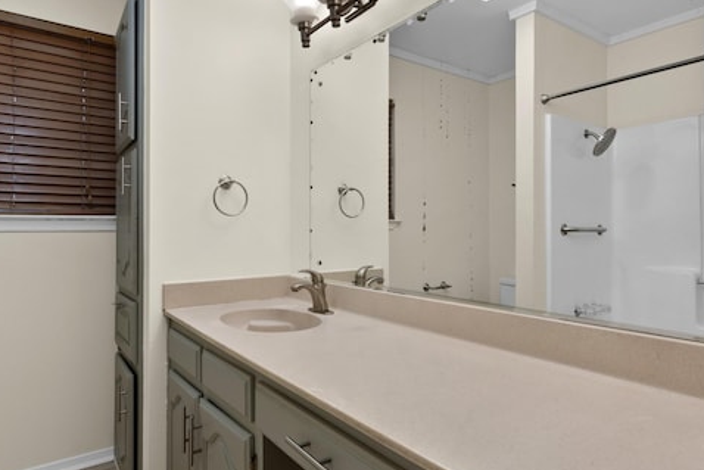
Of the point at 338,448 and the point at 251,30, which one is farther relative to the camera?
the point at 251,30

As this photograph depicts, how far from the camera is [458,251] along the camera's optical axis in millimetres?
1461

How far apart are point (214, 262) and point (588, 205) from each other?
149cm

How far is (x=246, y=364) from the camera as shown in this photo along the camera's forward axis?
121 cm

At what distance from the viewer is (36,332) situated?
2.16m

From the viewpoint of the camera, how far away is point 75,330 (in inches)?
88.8

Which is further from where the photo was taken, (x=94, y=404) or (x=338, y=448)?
(x=94, y=404)

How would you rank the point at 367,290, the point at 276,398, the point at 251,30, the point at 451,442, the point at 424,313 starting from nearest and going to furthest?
the point at 451,442
the point at 276,398
the point at 424,313
the point at 367,290
the point at 251,30

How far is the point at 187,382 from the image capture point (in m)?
1.66

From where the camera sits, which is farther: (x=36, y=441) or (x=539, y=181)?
(x=36, y=441)

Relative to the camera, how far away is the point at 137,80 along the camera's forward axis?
6.03 feet

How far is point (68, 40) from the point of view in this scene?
87.9 inches

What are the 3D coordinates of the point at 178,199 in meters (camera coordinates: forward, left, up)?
(1.88, 0.71, 0.15)

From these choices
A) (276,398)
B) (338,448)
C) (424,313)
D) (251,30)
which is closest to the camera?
(338,448)

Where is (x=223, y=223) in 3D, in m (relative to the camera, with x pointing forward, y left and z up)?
(2.01, 0.56, 0.05)

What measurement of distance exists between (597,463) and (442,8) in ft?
4.36

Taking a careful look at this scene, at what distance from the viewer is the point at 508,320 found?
1219 millimetres

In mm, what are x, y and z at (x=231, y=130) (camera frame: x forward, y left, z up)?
(2023, 532, 465)

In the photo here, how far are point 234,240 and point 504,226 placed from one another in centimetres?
121

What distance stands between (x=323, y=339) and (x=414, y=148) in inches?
29.0

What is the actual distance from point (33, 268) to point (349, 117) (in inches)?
64.5

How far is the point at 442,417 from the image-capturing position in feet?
2.60

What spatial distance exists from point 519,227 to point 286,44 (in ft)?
4.87
